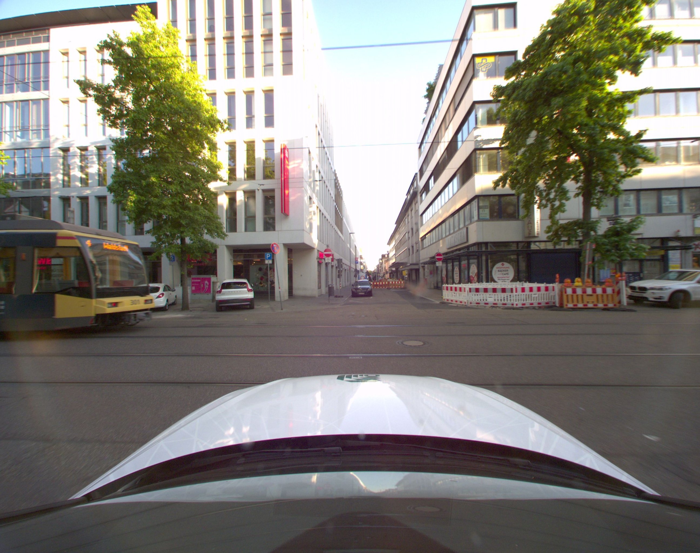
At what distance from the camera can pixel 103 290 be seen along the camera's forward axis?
7.26m

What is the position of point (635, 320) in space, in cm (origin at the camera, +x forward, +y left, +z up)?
(831, -892, -143)

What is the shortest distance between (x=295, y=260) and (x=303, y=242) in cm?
393

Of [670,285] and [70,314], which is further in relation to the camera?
[670,285]

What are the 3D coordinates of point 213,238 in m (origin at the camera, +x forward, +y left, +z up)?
(15.34, 8.27, 2.12)

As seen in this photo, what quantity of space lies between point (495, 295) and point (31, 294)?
61.1ft

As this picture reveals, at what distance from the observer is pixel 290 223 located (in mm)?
17456

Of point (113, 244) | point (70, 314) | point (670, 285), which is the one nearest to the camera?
point (70, 314)

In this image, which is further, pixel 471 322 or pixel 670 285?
pixel 670 285

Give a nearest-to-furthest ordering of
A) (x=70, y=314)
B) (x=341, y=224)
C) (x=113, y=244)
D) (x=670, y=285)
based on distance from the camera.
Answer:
(x=70, y=314)
(x=113, y=244)
(x=670, y=285)
(x=341, y=224)

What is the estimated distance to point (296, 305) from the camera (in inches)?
603

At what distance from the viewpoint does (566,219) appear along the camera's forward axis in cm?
1653

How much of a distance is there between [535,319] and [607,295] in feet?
18.7

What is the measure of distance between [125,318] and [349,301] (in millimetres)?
12532

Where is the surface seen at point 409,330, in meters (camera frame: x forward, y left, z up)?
(7.52, -1.57, -1.58)

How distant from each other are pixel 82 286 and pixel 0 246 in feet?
7.59

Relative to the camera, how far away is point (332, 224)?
100ft

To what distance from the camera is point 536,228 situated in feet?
54.0

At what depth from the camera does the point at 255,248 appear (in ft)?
68.8

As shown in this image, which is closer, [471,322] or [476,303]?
[471,322]

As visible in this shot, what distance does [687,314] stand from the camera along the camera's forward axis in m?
9.48

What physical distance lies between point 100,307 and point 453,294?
1472 cm

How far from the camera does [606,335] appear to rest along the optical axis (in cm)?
648
